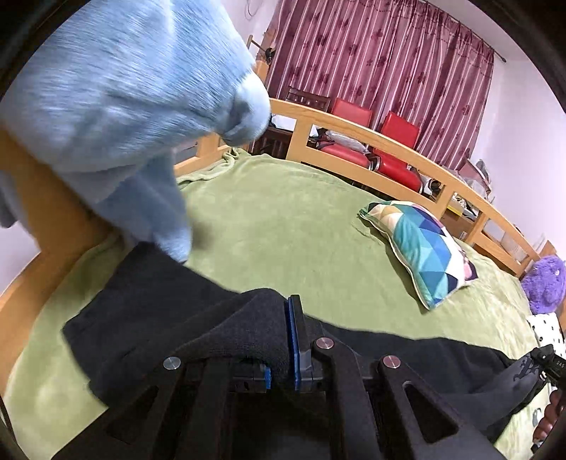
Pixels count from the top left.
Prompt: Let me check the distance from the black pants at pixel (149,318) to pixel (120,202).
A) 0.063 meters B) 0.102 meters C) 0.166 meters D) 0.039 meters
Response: C)

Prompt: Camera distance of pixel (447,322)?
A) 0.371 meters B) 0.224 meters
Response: A)

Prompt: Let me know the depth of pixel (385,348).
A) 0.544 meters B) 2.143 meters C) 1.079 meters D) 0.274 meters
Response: D)

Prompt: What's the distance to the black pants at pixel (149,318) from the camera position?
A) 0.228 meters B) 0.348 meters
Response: A)

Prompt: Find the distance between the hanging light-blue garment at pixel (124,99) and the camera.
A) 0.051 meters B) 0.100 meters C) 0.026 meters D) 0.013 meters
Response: B)

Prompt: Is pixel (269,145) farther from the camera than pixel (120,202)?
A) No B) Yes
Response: B)

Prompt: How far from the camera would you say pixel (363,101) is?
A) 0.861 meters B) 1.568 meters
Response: B)

